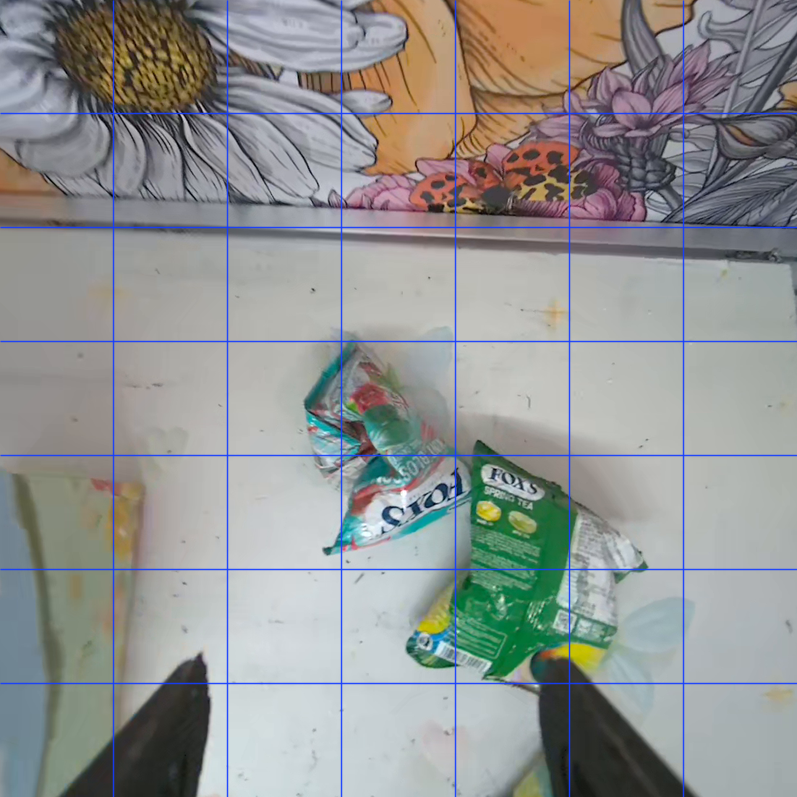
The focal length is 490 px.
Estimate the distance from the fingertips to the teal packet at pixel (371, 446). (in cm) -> 22.7 centimeters
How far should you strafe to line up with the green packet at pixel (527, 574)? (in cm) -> Right 10.0 centimeters
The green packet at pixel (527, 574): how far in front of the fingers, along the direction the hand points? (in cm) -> 16.9 centimeters
